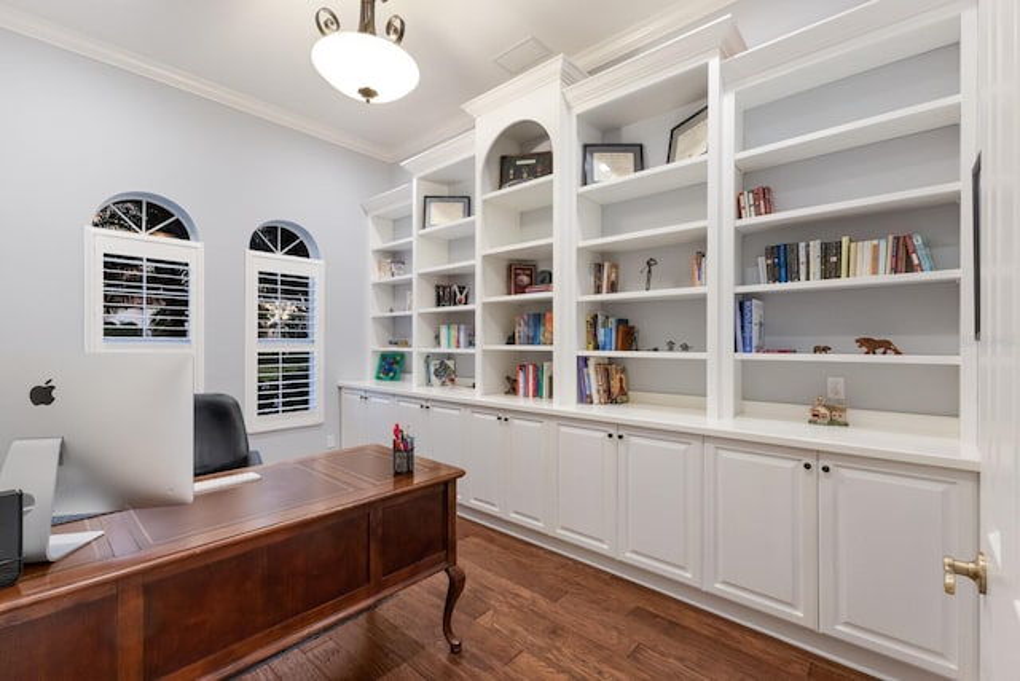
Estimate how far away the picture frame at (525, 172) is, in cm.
321.3
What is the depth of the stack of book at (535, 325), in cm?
323.8
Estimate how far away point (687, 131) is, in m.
2.551
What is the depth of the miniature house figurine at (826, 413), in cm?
211.9
